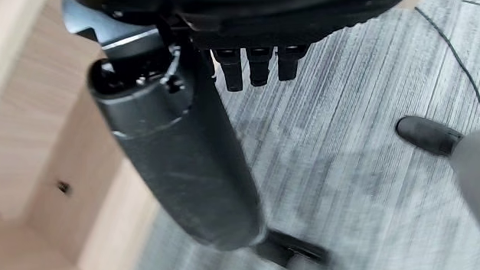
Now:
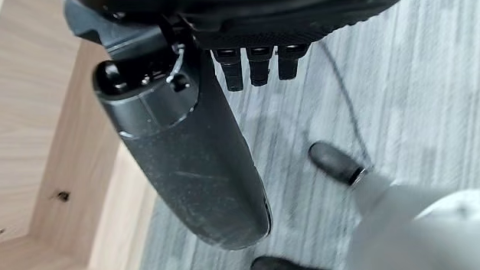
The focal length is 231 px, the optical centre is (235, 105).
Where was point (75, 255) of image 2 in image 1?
[65, 251]
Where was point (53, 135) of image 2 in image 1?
[63, 121]
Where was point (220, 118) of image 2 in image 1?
on the gripper
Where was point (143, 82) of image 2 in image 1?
on the gripper
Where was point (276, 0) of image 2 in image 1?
on the gripper
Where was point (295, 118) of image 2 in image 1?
[315, 149]
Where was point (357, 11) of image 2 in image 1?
on the gripper
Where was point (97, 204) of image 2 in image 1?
[96, 202]
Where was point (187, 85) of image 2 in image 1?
on the gripper
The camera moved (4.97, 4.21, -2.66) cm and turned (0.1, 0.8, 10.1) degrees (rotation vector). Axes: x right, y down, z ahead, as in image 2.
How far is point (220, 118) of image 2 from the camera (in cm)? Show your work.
Match in image 1: it moves with the camera, so can't triangulate
Depth by eye ≈ 7.9 cm
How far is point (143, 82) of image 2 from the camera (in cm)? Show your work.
Match in image 1: it moves with the camera, so can't triangulate
Depth by eye ≈ 6.7 cm
